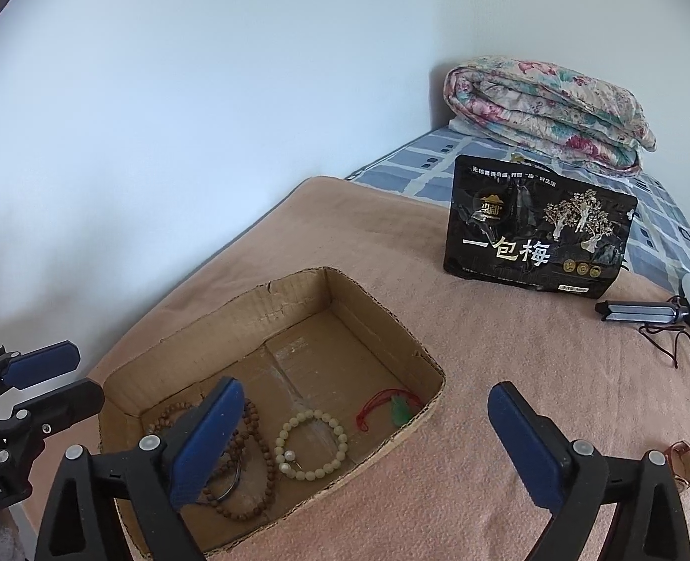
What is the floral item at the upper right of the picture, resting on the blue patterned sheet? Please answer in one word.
Quilt
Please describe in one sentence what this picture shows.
Robotic gripper fingers are positioned above a bed covered with a pinkish-brown blanket, on which rest an open cardboard box holding beaded jewellery and a black package, with a folded floral quilt in the background.
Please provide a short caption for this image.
Beaded jewellery in a cardboard box
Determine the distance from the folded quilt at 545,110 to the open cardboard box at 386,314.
It comes to 93.6 cm.
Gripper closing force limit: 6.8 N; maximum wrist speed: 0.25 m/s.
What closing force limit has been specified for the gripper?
The specified closing force limit is 6.8 N.
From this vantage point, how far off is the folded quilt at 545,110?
The depth is 69.9 cm.
